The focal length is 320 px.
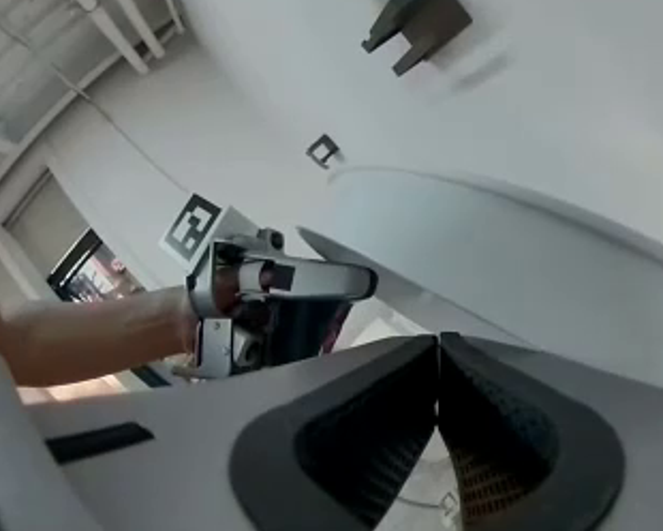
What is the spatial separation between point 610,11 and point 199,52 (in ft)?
9.693

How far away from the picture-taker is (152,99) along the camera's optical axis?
2383 mm

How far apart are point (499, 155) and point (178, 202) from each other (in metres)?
2.511

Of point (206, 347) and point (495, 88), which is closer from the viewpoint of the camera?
point (206, 347)

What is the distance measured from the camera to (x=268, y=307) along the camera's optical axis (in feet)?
0.957

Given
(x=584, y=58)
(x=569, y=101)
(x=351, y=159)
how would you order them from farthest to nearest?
(x=351, y=159), (x=569, y=101), (x=584, y=58)

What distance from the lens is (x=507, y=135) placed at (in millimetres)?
506

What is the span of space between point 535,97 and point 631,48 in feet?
0.602

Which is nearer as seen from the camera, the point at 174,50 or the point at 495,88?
the point at 495,88

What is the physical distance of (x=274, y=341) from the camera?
0.299 metres

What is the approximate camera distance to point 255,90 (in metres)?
1.949

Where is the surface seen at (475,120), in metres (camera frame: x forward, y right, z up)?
(0.548, 0.277, 0.281)

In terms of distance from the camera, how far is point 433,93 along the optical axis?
0.585 metres

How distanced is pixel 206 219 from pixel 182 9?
8.528 ft

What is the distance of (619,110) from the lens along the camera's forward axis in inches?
10.82

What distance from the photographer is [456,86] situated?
51.1 cm

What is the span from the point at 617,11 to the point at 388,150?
0.860 meters

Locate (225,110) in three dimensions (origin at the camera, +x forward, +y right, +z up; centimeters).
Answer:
(246.5, -90.6, 117.3)

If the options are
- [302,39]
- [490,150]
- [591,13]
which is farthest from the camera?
[302,39]

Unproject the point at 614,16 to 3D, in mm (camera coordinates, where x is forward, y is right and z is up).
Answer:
(187, 294, 262)

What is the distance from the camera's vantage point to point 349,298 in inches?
9.35

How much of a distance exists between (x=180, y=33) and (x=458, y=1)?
111.56 inches
